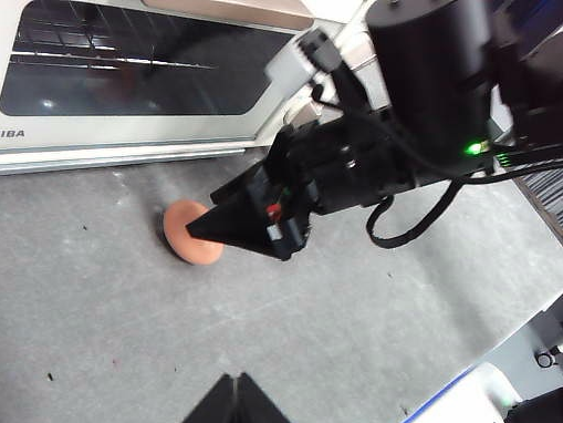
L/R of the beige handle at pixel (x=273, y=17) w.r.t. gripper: Right
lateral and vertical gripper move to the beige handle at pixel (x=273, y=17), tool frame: Right 0.9 inches; up 4.2 inches
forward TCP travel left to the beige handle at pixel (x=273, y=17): 9.4 inches
